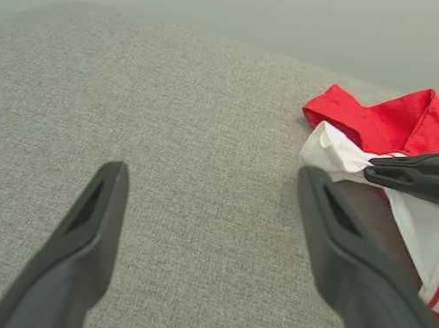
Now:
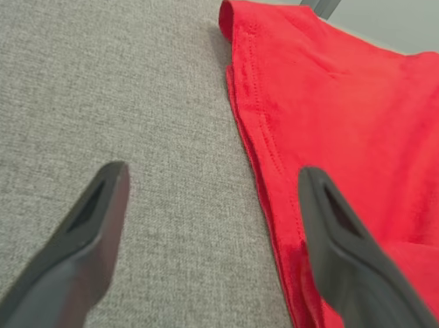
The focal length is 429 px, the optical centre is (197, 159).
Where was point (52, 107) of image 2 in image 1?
[241, 173]
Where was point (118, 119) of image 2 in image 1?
[281, 183]
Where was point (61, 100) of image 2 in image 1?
[247, 169]
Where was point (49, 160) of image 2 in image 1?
[240, 203]
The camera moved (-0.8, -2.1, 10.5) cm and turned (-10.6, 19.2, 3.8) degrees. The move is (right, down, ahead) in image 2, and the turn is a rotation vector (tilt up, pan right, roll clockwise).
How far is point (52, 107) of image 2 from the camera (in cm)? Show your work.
In image 1: (241, 173)
Lens distortion: small
Corrected for the turn = (241, 173) rotated by (10.6, -19.2, -3.8) degrees = (93, 94)
Disparity in x = 93 - 52 = 41 px
Pixels from centre = 93 - 197 = -104 px
Depth = (focal length × move right - pixels from centre × move ahead) / disparity = (429 × (-0.8) - (-104) × 10.5) / 41 = (-343.2 - (-1092)) / 41 = 748.8 / 41 = 18.3 cm
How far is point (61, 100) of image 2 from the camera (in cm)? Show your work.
In image 1: (247, 169)
Lens distortion: small
Corrected for the turn = (247, 169) rotated by (10.6, -19.2, -3.8) degrees = (99, 89)
Disparity in x = 99 - 61 = 38 px
Pixels from centre = 99 - 197 = -98 px
Depth = (focal length × move right - pixels from centre × move ahead) / disparity = (429 × (-0.8) - (-98) × 10.5) / 38 = (-343.2 - (-1029)) / 38 = 685.8 / 38 = 18.0 cm
